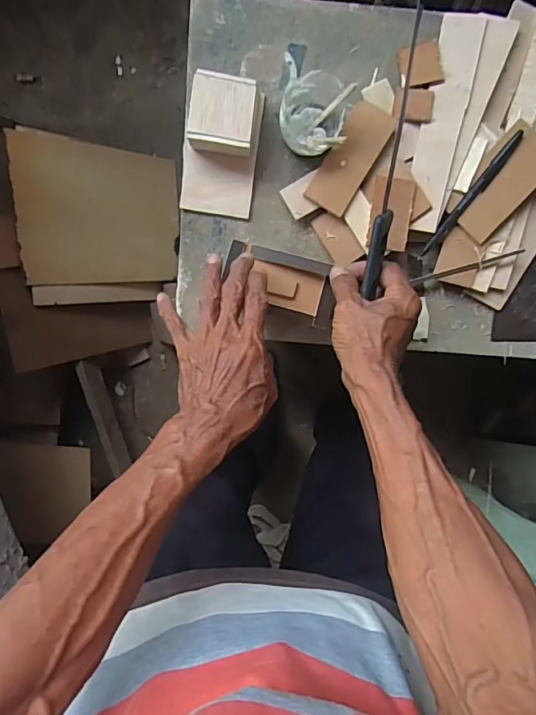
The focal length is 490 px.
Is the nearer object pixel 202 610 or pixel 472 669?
pixel 472 669

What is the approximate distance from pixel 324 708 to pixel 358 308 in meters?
0.28

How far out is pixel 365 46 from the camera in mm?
498

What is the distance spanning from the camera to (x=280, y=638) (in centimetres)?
35.2

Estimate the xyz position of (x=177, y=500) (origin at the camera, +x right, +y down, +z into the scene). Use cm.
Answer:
(-6.4, 10.1, 34.6)

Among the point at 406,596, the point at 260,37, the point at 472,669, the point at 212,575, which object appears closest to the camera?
the point at 472,669

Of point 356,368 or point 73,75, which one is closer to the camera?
point 356,368

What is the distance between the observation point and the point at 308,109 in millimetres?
501

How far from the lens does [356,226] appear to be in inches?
19.85

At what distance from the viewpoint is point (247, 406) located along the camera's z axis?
0.40m

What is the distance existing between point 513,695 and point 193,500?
0.44 m

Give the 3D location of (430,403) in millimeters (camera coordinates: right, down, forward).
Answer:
(394, 110, 1186)

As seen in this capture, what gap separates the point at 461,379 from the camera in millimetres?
1149

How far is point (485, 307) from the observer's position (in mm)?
543

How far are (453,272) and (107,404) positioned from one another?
73.0 centimetres

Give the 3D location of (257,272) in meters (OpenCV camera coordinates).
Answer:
(-0.009, -0.076, 0.436)

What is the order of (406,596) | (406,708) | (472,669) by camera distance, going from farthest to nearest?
1. (406,708)
2. (406,596)
3. (472,669)

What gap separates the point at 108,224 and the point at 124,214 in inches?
1.55

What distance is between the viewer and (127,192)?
0.96 metres

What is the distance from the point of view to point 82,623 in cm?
28.1

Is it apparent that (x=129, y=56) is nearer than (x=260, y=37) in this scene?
No

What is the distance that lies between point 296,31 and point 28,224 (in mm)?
566

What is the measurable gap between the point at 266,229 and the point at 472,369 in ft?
2.60
